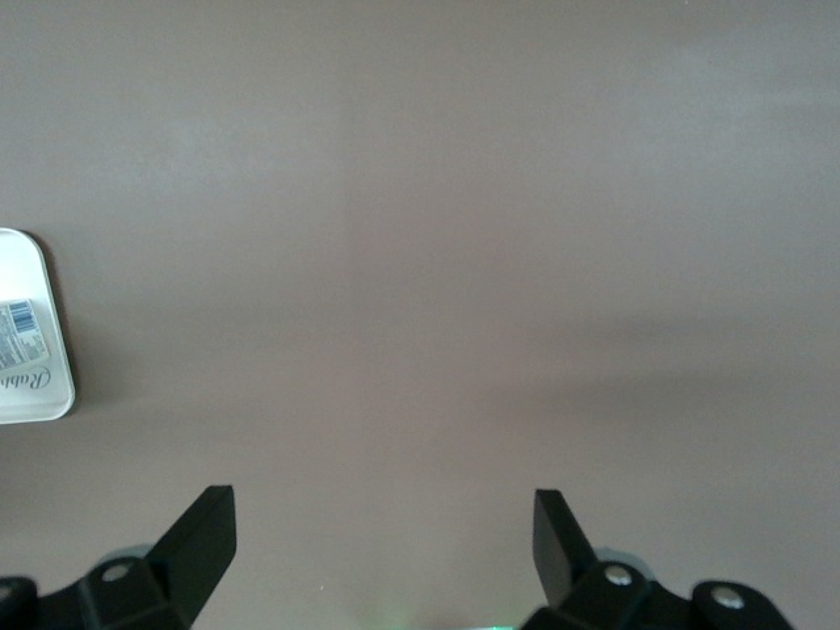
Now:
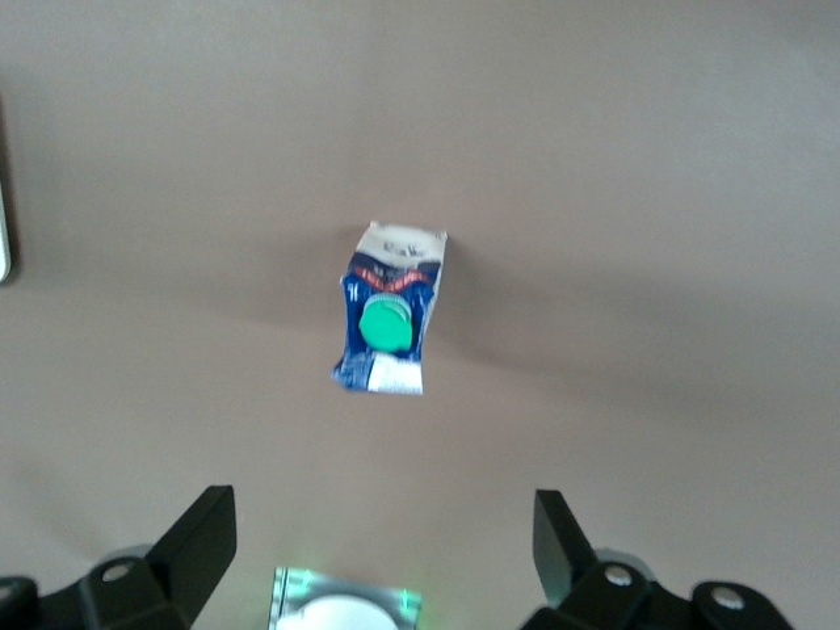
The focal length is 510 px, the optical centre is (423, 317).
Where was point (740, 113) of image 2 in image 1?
[660, 107]
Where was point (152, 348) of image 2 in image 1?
[209, 439]
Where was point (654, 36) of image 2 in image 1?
[569, 67]
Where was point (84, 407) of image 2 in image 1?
[156, 513]
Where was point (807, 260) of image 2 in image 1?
[761, 211]
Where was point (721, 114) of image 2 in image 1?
[644, 112]
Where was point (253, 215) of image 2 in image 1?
[277, 296]
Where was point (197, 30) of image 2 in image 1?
[203, 157]
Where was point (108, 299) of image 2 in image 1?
[163, 404]
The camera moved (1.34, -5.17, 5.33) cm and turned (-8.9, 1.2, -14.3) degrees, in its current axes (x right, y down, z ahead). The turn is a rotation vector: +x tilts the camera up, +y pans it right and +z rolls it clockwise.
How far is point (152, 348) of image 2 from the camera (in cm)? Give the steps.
Match in image 1: (209, 439)
Lens distortion: small
Without the rotation = (209, 439) rotated by (8.9, -1.2, 14.3) degrees = (186, 302)
Shift in y = 302 − 348 = -46 px
Pixels from centre = 302 − 317 = -15 px
Depth = (focal length × move down − pixels from centre × move ahead) ÷ shift = (510 × (-5.17) − (-15) × 5.33) ÷ (-46) = (-2636.7 − (-79.95)) ÷ (-46) = -2556.75 ÷ (-46) = 55.6 cm
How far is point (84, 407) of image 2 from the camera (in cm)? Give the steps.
Match in image 1: (156, 513)
Lens distortion: small
Without the rotation = (156, 513) rotated by (8.9, -1.2, 14.3) degrees = (123, 359)
Shift in y = 359 − 407 = -48 px
Pixels from centre = 359 − 317 = 42 px
Depth = (focal length × move down − pixels from centre × move ahead) ÷ shift = (510 × (-5.17) − 42 × 5.33) ÷ (-48) = (-2636.7 − 223.86) ÷ (-48) = -2860.56 ÷ (-48) = 59.6 cm
